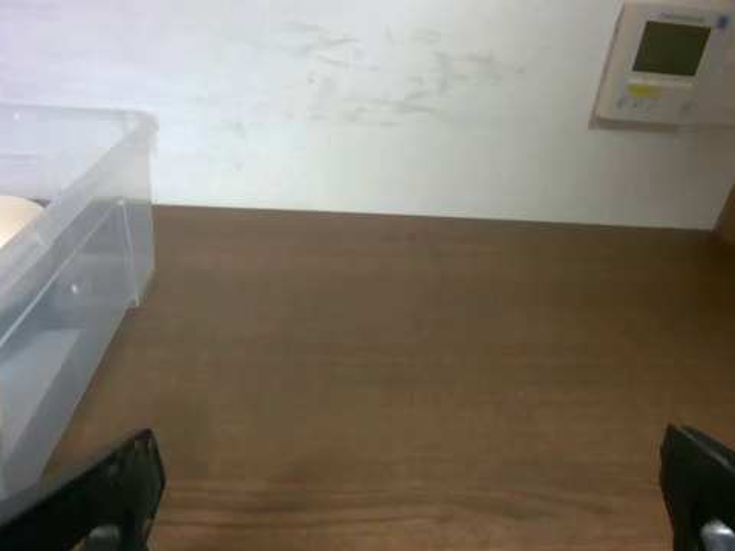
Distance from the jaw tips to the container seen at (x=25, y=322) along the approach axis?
12.9 centimetres
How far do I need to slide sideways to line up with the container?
left 17.8 centimetres
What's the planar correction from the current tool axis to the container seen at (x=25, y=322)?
left 17.8 centimetres and down 4.7 centimetres
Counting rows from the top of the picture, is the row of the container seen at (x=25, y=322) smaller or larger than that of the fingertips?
smaller
